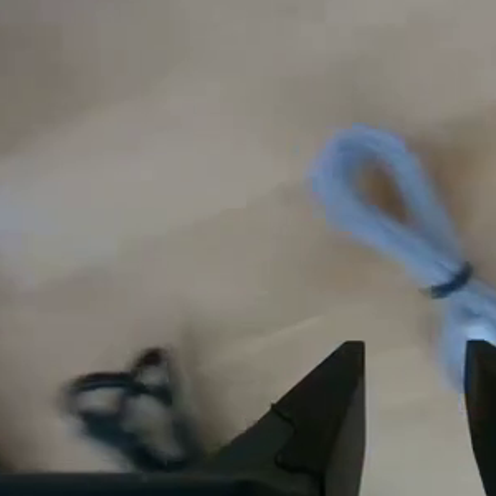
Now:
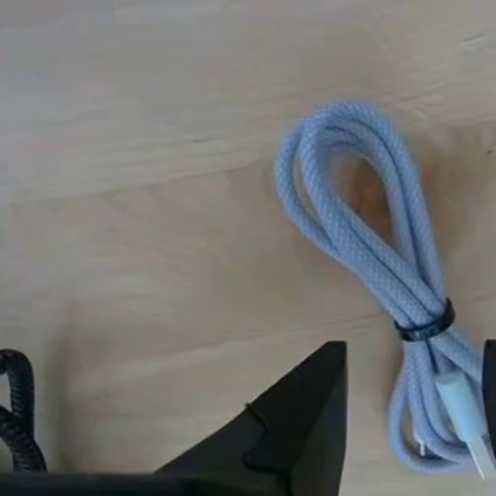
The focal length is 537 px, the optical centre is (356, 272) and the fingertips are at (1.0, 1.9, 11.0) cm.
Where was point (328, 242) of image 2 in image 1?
[360, 236]
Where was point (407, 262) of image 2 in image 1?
[427, 239]
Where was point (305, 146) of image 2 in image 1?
[329, 167]
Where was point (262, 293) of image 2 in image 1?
[324, 276]
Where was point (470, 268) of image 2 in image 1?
[485, 231]
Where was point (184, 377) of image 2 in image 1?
[279, 349]
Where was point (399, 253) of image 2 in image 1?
[419, 233]
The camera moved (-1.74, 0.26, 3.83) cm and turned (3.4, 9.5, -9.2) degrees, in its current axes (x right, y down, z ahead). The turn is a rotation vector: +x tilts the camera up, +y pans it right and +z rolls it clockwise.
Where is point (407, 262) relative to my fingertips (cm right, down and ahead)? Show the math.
In image 1: (427, 239)
Lens distortion: small
Corrected for the turn = (427, 239) rotated by (-3.4, -9.5, 9.2) degrees = (340, 276)
Parallax in x = 340 - 407 = -67 px
Pixels from centre = 340 - 356 = -16 px
Depth = (focal length * move right - pixels from centre * move ahead) / parallax = (537 * (-1.74) - (-16) * 3.83) / (-67) = (-934.38 - (-61.28)) / (-67) = -873.1 / (-67) = 13.0 cm
Right of the camera = (x - centre x) * depth / focal length = (407 - 356) * 13.0 / 537 = 1.2 cm
Down from the camera = (y - centre y) * depth / focal length = (262 - 272) * 13.0 / 537 = -0.2 cm
Offset = (right, down, depth) - fingertips = (1.2, -0.2, 13.0) - (1.0, 1.9, 11.0) = (0.2, -2.1, 2.0) cm
Between the fingers? no
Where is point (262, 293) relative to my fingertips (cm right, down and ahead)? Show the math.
In image 1: (324, 276)
Lens distortion: small
Corrected for the turn = (324, 276) rotated by (-3.4, -9.5, 9.2) degrees = (230, 296)
Parallax in x = 230 - 262 = -32 px
Pixels from centre = 230 - 356 = -126 px
Depth = (focal length * move right - pixels from centre * move ahead) / parallax = (537 * (-1.74) - (-126) * 3.83) / (-32) = (-934.38 - (-482.58)) / (-32) = -451.8 / (-32) = 14.1 cm
Right of the camera = (x - centre x) * depth / focal length = (262 - 356) * 14.1 / 537 = -2.5 cm
Down from the camera = (y - centre y) * depth / focal length = (293 - 272) * 14.1 / 537 = 0.6 cm
Offset = (right, down, depth) - fingertips = (-2.5, 0.6, 14.1) - (1.0, 1.9, 11.0) = (-3.5, -1.3, 3.1) cm
Between the fingers? no
